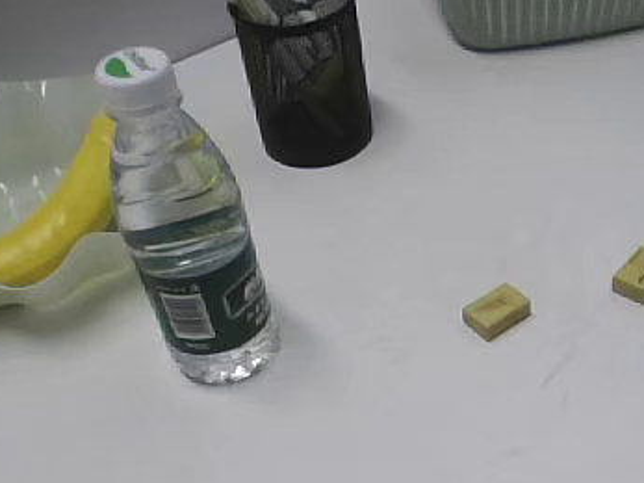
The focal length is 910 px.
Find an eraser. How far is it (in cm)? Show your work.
Pixel: (498, 309)
Edges: (470, 328), (523, 295)
Apparent span = √((523 − 470)² + (328 − 295)²) = 62 px
True span ≈ 3.5 cm
Distance from the camera = focal length × true span / apparent span = 910 × 3.5 / 62 = 51.4 cm
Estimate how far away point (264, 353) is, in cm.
48.9
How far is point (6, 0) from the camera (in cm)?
63.7
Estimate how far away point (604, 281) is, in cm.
51.8
